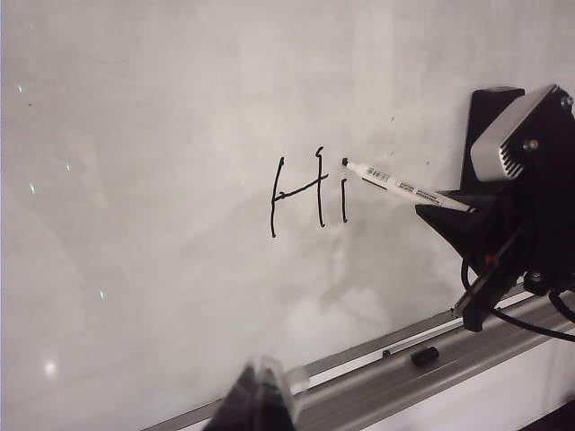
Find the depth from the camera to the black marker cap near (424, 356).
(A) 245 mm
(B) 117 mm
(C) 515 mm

C

